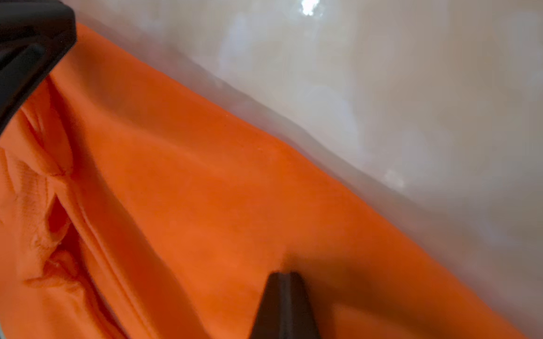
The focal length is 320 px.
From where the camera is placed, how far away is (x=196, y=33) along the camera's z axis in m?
0.112

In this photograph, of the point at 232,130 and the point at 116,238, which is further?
the point at 116,238

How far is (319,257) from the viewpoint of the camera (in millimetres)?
88

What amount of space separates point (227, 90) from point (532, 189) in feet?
0.288

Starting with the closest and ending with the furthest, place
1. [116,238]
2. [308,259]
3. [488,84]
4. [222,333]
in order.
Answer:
[488,84] < [308,259] < [222,333] < [116,238]

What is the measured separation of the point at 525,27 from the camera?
0.192ft

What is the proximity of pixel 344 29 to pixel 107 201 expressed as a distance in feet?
0.388

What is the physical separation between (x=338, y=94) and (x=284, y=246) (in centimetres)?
4.3

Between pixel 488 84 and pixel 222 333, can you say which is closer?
pixel 488 84

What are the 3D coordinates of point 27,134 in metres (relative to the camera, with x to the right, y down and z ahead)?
(-0.103, -0.015, 0.139)

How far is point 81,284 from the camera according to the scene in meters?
0.163

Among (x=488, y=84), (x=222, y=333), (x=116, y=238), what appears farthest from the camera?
(x=116, y=238)

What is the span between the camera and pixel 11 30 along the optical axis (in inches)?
3.33

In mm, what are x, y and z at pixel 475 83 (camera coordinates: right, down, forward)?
(45, -18, 66)

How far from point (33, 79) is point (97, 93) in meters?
0.029

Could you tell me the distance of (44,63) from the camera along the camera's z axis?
0.330ft

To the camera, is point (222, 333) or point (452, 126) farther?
point (222, 333)

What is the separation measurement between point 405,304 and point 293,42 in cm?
7.1

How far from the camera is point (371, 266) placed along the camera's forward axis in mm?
81

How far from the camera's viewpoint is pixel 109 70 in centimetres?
12.6

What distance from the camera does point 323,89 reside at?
3.44 inches

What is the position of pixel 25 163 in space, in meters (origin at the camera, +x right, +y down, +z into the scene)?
(-0.116, -0.004, 0.156)
